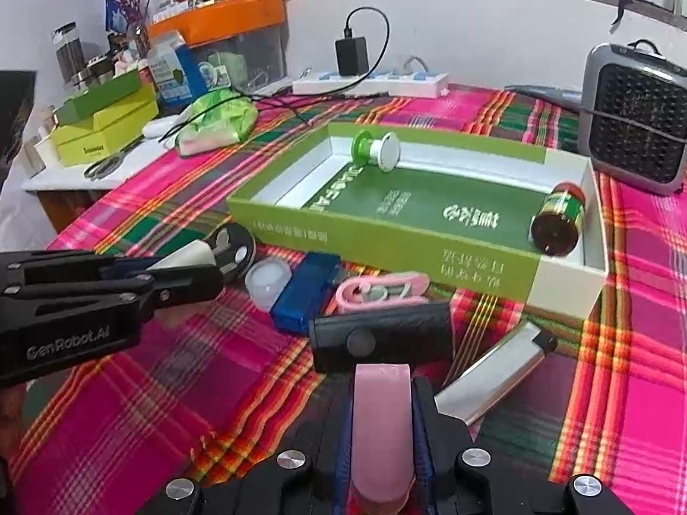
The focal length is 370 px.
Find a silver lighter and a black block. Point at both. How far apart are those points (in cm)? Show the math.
Silver lighter: pixel (499, 368), depth: about 15.4 cm
Black block: pixel (380, 338), depth: about 16.0 cm
Offset in the image plane: about 5.4 cm
Depth offset = 16.0 - 15.4 = 0.6 cm
Straight-line distance = sqrt(offset in the image plane^2 + depth offset^2) = sqrt(5.4^2 + 0.6^2) = 5.4 cm
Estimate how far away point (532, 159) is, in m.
0.26
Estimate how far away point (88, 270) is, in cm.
14.9
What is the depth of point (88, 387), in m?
0.17
